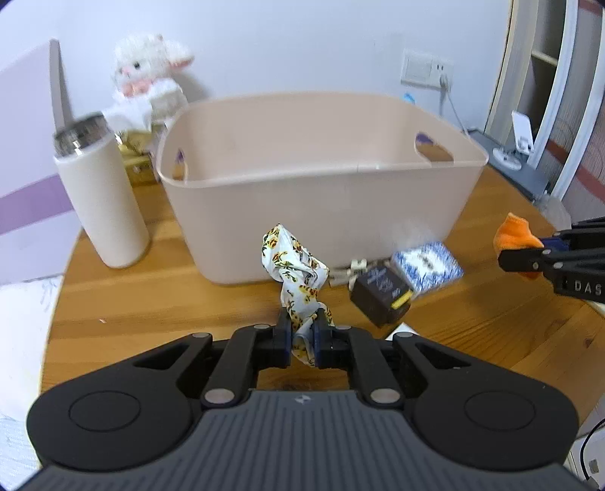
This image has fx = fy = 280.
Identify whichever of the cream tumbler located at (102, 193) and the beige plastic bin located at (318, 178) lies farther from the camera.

The cream tumbler, by depth.

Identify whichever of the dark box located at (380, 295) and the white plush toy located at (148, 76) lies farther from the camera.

The white plush toy, by depth.

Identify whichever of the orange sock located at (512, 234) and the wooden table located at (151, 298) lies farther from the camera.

The wooden table, by depth.

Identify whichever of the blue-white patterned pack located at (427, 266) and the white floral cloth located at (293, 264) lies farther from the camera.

The blue-white patterned pack, by depth.

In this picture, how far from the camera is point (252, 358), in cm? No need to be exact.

I'd estimate 8 cm.

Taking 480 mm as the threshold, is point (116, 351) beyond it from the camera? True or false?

false

